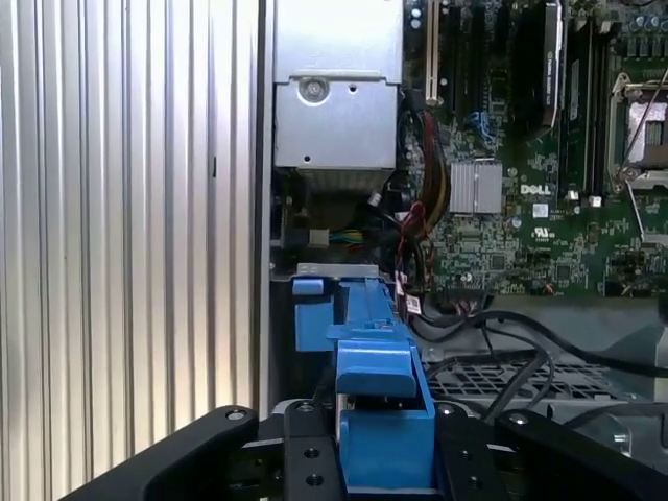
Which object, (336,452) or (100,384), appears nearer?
(336,452)

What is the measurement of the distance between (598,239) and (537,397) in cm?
16.5

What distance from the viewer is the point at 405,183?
348 millimetres

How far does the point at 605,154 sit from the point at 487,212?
4.52 inches

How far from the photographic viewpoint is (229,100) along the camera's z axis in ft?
1.224

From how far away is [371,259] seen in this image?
0.311 meters

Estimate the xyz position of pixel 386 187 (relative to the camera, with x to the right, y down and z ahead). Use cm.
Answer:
(4.5, -5.8, 35.2)

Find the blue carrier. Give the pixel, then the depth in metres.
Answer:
(380,408), 0.105 metres

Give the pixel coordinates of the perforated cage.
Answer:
(501, 378)

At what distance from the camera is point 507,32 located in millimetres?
351

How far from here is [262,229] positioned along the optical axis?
0.211m

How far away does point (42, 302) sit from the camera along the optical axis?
0.380 metres

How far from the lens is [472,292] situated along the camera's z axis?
1.178 ft

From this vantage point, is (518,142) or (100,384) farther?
(100,384)

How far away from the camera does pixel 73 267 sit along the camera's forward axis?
37.6cm

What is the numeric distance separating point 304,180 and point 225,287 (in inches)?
6.42

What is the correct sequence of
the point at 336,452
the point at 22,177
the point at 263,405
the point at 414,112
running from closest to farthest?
the point at 336,452, the point at 263,405, the point at 414,112, the point at 22,177

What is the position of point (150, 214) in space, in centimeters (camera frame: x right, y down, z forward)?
(-16.6, -3.8, 37.5)

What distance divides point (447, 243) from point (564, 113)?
150 mm
